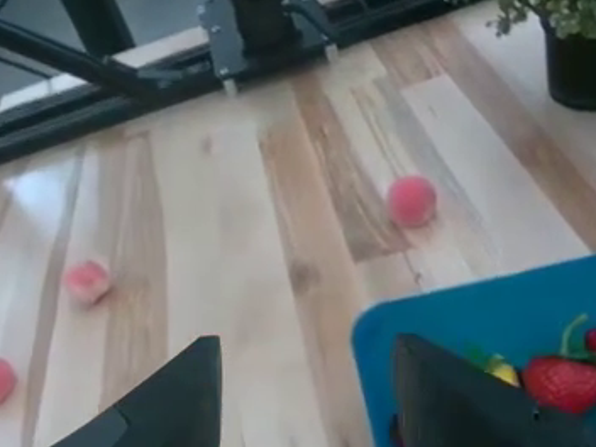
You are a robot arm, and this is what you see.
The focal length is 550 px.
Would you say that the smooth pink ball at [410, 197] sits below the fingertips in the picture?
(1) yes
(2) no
(2)

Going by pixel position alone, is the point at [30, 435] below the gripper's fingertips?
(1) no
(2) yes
(2)

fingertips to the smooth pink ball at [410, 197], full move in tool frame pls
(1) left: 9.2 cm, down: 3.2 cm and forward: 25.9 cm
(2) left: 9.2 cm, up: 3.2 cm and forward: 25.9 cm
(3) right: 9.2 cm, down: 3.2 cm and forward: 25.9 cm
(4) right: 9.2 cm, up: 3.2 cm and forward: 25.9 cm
(3)

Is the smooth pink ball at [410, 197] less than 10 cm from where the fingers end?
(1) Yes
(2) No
(2)

